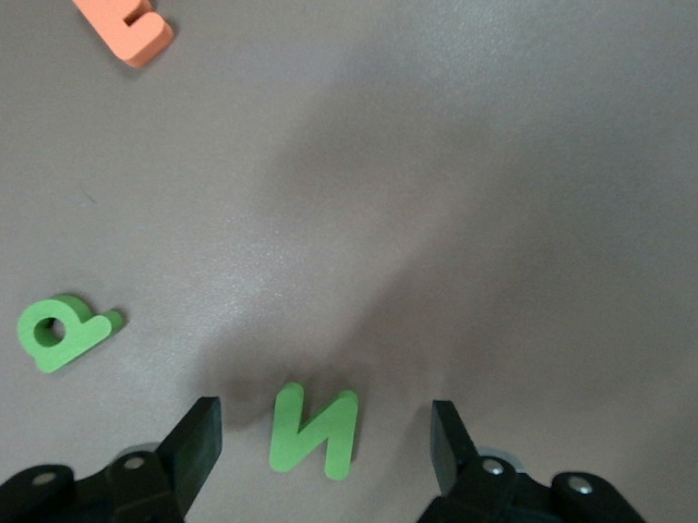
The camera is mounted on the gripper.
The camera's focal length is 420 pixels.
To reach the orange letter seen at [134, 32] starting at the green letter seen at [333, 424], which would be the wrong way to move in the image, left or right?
right
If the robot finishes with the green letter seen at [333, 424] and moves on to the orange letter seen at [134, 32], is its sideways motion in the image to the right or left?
left
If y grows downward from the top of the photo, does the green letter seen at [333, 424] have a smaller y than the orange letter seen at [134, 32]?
no
